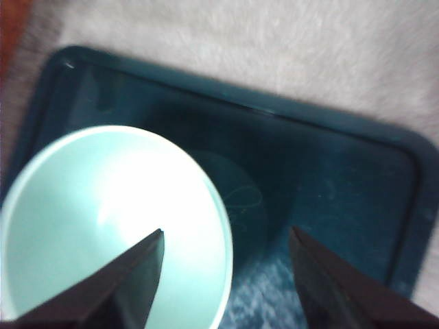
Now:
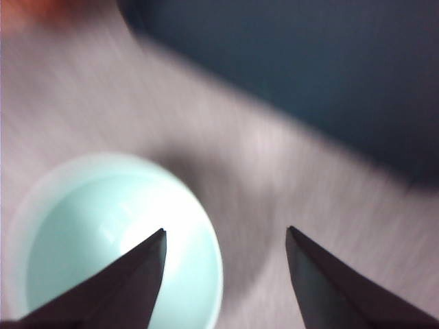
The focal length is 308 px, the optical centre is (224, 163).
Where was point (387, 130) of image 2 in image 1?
out of view
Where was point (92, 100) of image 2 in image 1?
out of view
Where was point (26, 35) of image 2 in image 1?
out of view
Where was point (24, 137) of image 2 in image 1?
out of view
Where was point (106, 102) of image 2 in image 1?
out of view
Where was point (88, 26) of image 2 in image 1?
out of view
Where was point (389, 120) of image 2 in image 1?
out of view
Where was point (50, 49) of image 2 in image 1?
out of view
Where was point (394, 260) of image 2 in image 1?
out of view
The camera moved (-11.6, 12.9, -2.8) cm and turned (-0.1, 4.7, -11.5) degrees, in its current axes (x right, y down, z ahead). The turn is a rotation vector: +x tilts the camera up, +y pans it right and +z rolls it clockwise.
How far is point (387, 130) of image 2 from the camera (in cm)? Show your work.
In image 1: out of view, so can't triangulate
Depth ≈ 20.5 cm
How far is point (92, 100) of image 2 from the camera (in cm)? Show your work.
In image 1: out of view, so can't triangulate
Depth ≈ 23.7 cm
